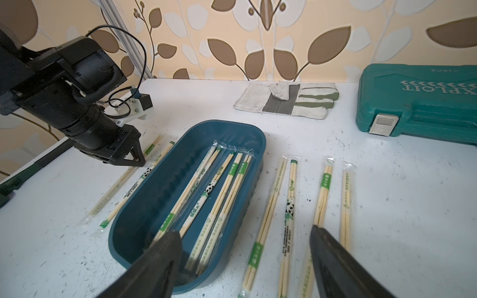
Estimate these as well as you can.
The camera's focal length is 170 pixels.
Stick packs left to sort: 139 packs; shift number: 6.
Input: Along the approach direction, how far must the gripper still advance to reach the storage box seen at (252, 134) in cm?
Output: 22.7
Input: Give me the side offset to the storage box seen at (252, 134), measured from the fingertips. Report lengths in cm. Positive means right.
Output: +1.7
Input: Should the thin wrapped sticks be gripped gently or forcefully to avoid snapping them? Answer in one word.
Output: Gently
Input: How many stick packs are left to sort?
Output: 139 packs
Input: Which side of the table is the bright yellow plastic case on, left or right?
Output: The plastic case is on the right, but it is green rather than yellow.
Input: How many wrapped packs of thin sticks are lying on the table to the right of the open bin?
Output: There are four packs to the right of the bin.
